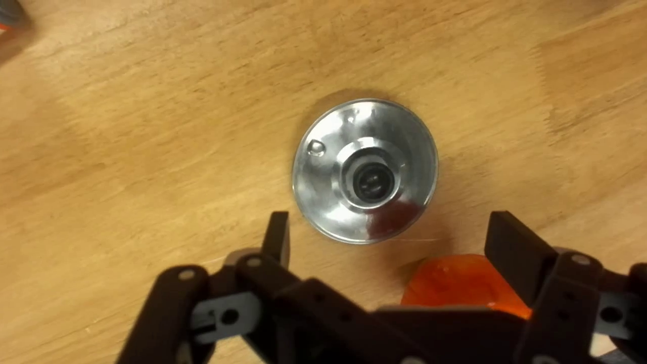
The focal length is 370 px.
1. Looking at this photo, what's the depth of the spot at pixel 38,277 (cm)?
23.1 centimetres.
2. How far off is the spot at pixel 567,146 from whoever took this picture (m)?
It's 0.250 metres away.
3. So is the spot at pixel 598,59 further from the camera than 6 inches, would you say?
yes
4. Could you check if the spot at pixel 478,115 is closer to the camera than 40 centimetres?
yes
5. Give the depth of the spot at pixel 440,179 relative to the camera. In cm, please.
24.5 centimetres, roughly.
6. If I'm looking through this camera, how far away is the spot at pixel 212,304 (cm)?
Looks like 10.6 centimetres.
